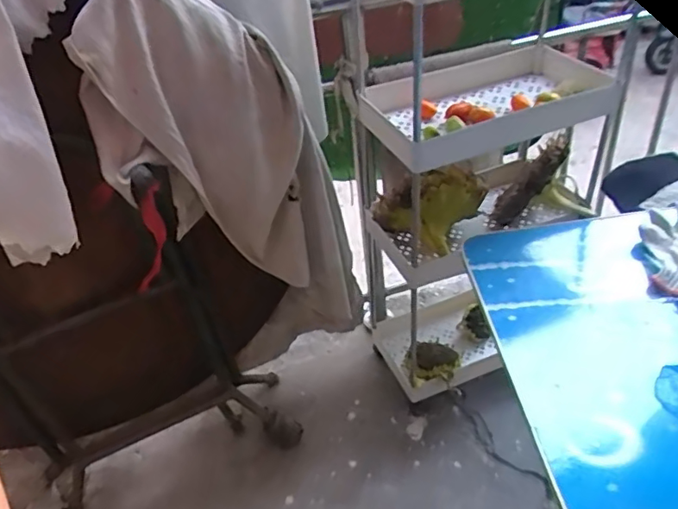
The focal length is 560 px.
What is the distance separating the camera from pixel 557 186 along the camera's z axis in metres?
1.02

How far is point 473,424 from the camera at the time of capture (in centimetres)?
119.2

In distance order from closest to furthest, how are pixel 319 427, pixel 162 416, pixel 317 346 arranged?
pixel 162 416
pixel 319 427
pixel 317 346

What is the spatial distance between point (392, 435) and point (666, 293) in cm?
65.2

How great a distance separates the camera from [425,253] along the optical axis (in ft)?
3.44

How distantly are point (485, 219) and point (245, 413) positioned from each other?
0.66 metres

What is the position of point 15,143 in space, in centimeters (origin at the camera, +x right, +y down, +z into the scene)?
(-39.2, -13.5, 67.7)

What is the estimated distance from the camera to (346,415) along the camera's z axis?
1255 millimetres

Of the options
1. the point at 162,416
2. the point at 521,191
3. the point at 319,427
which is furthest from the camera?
the point at 319,427

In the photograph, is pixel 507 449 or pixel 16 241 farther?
pixel 507 449

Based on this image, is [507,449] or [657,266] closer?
[657,266]

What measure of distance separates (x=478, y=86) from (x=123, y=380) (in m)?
0.90

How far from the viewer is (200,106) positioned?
816 millimetres

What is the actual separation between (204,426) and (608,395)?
0.94 metres

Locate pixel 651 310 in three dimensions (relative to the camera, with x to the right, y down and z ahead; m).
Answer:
(0.405, 0.072, 0.723)

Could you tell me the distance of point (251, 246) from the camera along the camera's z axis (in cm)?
98.1

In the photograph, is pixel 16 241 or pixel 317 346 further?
pixel 317 346

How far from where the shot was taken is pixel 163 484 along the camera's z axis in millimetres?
1180

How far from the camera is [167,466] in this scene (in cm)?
121.7

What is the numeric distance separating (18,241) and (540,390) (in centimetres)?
68.5

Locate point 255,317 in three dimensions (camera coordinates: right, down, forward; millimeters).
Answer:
(-163, 124, 1092)

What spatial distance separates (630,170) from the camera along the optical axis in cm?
108.6

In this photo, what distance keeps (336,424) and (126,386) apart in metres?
0.45
